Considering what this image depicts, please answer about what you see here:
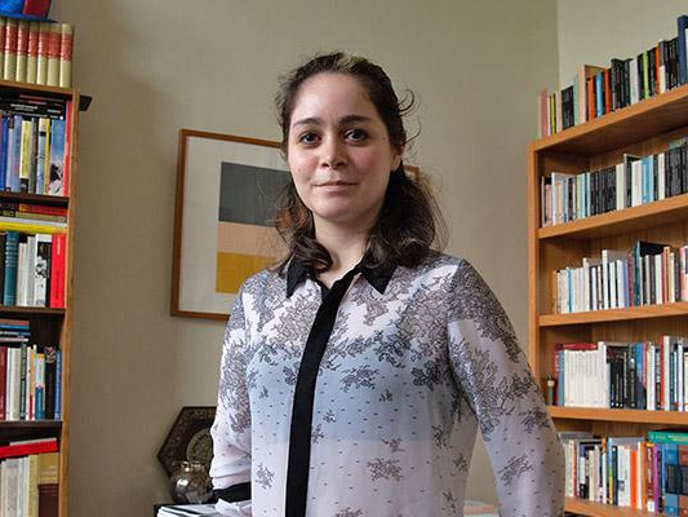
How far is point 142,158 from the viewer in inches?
125

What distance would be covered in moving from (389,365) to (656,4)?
279 centimetres

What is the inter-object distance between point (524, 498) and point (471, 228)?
2.72 metres

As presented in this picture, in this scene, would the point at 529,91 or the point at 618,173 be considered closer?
the point at 618,173

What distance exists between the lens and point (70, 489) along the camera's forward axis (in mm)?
2966

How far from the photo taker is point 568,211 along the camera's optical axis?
135 inches

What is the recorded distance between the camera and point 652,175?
3.05m

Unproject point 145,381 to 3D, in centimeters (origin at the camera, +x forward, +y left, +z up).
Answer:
(311, 66, -41)

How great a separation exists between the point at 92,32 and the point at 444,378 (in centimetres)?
242

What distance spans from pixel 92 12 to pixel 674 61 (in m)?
1.92

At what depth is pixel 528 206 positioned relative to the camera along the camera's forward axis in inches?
142

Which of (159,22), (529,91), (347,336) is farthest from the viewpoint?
(529,91)

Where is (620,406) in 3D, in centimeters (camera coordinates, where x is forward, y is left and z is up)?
(308, -91, -49)

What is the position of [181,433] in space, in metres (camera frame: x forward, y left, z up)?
(3.10, 0.54, -0.58)

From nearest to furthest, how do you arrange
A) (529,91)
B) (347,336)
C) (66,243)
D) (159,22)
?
(347,336) < (66,243) < (159,22) < (529,91)

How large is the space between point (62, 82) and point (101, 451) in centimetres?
117

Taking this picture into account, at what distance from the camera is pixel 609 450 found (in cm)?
314

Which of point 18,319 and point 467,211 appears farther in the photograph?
point 467,211

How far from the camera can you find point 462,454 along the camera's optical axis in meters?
1.14

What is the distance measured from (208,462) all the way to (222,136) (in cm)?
112

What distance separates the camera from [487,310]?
3.67 ft

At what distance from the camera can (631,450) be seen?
9.97 feet

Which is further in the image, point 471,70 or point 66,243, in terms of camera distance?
point 471,70
